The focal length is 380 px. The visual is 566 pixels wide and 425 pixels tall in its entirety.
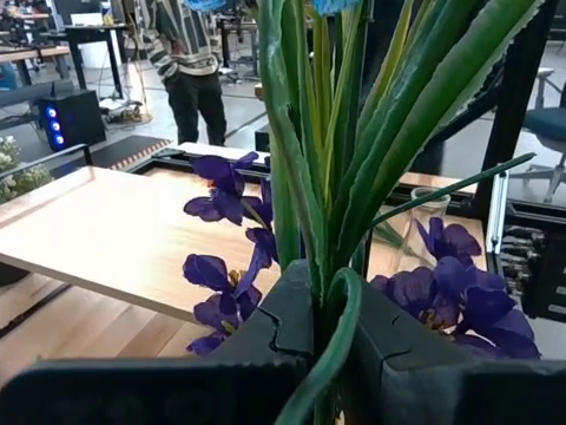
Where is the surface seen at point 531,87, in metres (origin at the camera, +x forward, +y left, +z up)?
(0.572, -0.379, 0.190)

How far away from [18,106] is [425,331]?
14.157 feet

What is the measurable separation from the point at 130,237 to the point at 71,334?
18.0cm

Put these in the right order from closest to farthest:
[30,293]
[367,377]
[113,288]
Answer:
[367,377]
[113,288]
[30,293]

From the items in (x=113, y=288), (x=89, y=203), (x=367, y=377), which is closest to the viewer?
(x=367, y=377)

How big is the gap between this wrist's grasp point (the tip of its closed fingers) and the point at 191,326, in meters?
0.399

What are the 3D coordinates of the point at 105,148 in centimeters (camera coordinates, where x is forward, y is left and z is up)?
(353.7, 163.8, 59.4)

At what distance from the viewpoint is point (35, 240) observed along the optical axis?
37.5 centimetres

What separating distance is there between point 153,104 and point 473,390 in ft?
16.518

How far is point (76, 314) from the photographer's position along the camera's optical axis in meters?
0.491

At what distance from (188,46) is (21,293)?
1969 millimetres

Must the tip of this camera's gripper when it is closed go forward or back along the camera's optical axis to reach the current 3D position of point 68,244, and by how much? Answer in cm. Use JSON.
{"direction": "forward", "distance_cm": 26.1}

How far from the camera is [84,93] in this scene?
11.252ft

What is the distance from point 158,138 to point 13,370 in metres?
3.575

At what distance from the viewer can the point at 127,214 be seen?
0.421 metres

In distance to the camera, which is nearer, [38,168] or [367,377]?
[367,377]

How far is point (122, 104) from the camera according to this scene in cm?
428.8

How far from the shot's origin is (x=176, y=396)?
35 mm

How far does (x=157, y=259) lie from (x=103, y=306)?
0.697 ft

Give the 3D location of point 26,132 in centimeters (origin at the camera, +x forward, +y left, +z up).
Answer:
(354.3, 237.6, 73.8)

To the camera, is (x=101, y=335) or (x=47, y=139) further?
(x=47, y=139)

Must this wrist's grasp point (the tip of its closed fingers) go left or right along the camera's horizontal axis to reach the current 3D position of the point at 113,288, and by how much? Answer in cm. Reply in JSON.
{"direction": "left", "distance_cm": 15.2}

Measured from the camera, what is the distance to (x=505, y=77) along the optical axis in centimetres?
57.9

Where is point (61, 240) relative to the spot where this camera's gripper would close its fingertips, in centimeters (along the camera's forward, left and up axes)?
(26.6, 22.9, -0.7)

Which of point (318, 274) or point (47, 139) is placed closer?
point (318, 274)

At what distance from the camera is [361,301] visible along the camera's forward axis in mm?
81

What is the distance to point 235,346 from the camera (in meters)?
0.061
